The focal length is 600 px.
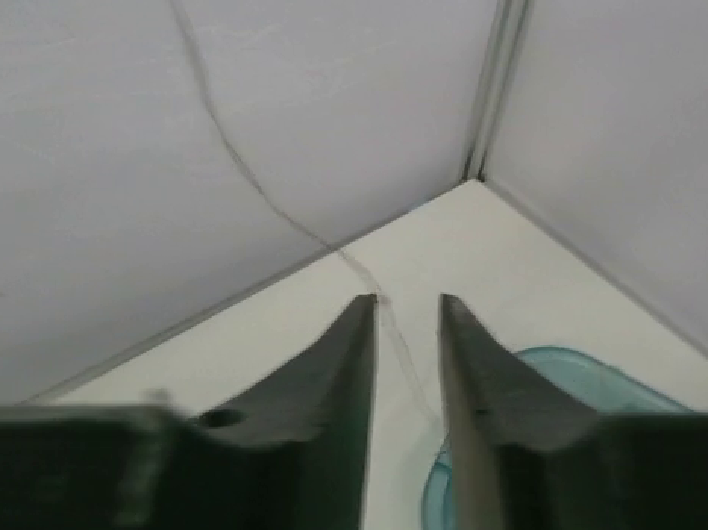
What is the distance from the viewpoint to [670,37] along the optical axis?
551mm

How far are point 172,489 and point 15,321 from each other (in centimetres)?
62.3

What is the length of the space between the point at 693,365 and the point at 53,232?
2.239ft

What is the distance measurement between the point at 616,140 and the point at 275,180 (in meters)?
0.393

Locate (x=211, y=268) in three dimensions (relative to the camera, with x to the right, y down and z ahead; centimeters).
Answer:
(-16.2, 0.3, 68.7)

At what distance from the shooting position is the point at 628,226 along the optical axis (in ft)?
2.297

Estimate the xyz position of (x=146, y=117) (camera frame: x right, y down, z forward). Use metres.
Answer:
(-0.177, -0.126, 0.512)

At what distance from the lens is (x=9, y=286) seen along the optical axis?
54.7cm

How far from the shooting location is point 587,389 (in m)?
0.559

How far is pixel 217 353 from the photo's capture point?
2.115 feet

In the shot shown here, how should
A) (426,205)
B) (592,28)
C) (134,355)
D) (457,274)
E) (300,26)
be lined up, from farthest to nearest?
(426,205), (457,274), (134,355), (592,28), (300,26)

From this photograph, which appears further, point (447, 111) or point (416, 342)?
point (447, 111)

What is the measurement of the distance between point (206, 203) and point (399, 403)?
0.284m

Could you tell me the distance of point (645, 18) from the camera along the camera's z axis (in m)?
0.565

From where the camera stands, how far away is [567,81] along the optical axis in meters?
0.677

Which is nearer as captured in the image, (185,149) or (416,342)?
(185,149)

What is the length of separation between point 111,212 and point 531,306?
1.543 feet

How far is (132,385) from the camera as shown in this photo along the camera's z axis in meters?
0.618

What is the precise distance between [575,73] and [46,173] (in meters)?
0.553

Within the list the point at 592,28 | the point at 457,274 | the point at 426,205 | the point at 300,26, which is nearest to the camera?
the point at 300,26

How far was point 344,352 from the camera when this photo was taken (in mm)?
103

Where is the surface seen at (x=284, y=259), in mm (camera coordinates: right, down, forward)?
(-89, -8, 757)

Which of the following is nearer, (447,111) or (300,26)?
(300,26)
